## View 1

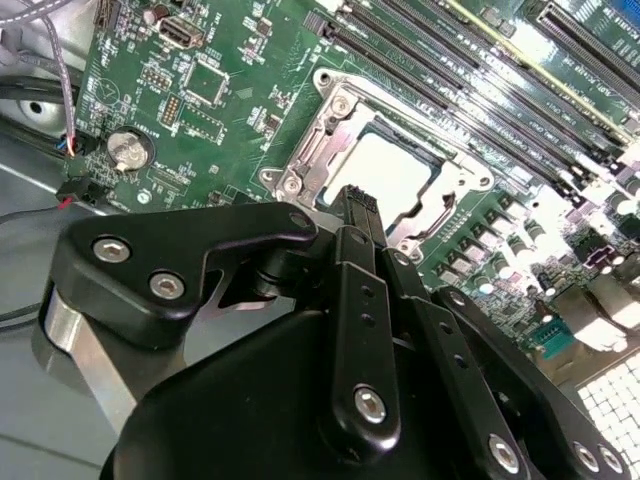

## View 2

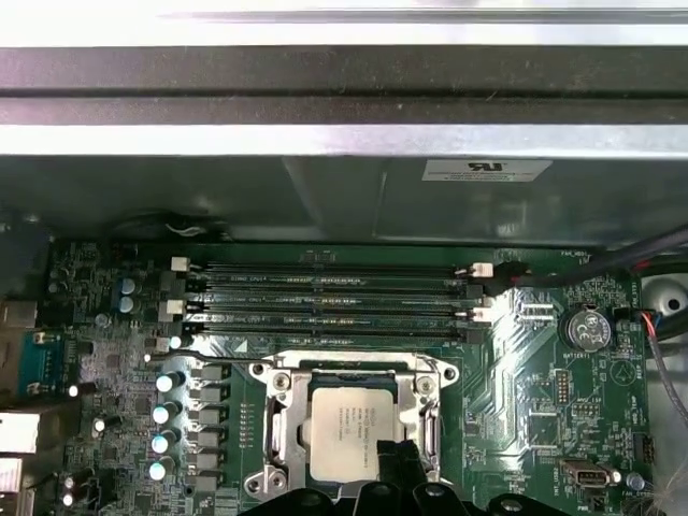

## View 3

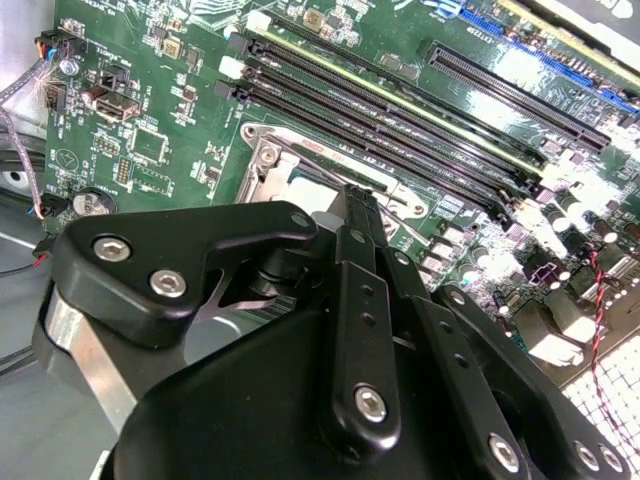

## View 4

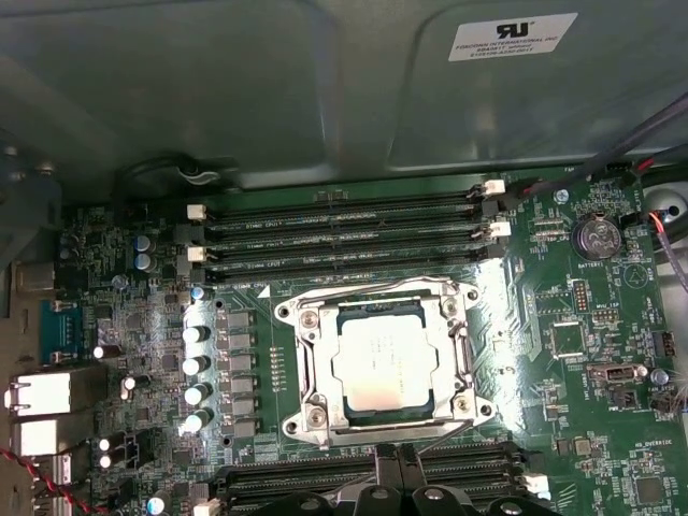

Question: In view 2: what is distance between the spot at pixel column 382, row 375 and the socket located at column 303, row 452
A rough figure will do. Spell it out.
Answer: Five centimetres.

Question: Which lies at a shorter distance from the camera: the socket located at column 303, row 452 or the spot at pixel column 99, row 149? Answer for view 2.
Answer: The spot at pixel column 99, row 149.

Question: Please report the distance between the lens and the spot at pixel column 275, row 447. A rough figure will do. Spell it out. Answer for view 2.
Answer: Twenty centimetres.

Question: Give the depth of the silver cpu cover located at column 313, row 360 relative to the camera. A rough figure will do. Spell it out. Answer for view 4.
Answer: Twenty centimetres.

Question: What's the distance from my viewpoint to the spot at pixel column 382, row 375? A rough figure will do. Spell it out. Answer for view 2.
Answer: Twenty centimetres.

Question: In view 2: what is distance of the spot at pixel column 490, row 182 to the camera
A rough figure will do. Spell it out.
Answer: Twelve centimetres.

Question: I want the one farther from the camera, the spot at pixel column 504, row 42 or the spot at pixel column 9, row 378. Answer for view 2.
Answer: The spot at pixel column 9, row 378.

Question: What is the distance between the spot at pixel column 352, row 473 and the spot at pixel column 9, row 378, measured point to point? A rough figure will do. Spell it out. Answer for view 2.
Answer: Seventeen centimetres.

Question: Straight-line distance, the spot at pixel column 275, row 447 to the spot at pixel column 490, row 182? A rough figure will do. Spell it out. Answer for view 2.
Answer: Fifteen centimetres.

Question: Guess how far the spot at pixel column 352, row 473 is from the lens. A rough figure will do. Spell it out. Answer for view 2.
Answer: Twenty centimetres.

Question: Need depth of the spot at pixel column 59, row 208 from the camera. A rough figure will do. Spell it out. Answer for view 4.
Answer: Eighteen centimetres.

